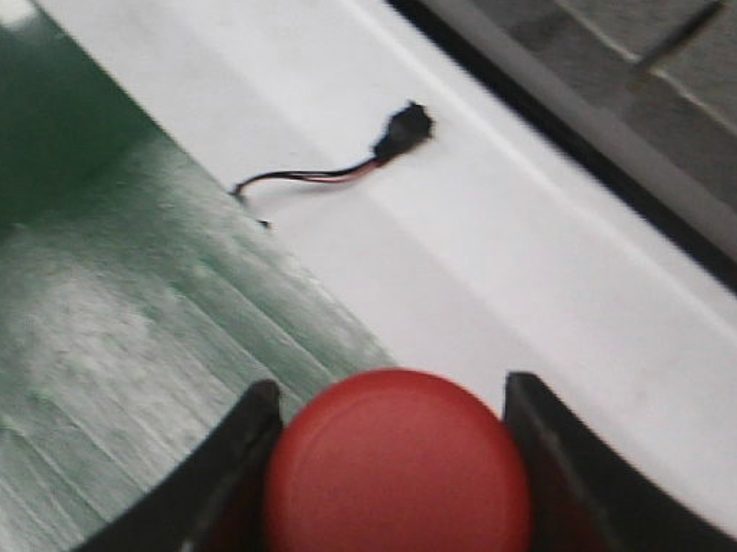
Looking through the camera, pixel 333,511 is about 8cm away.
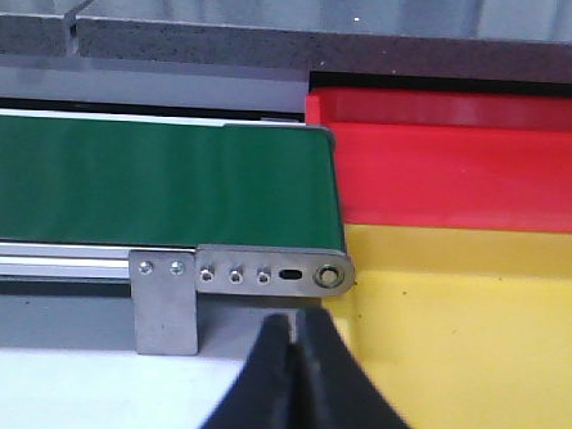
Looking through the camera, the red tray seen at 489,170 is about 55cm away.
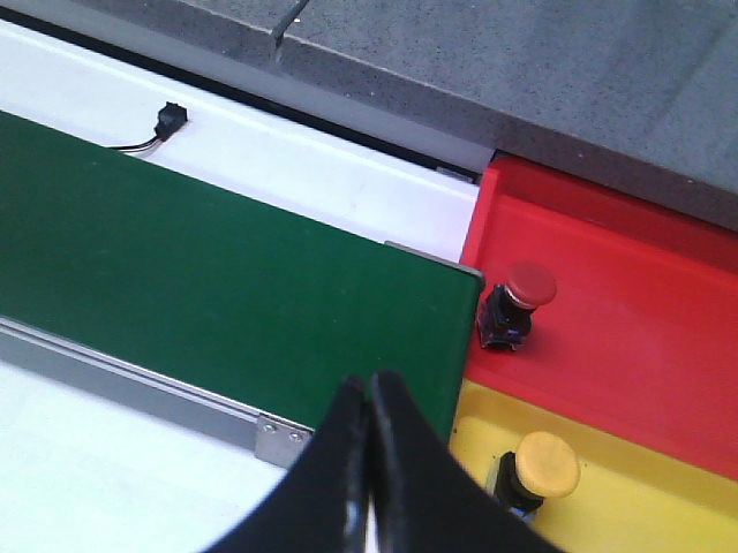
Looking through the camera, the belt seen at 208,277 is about 37cm away.
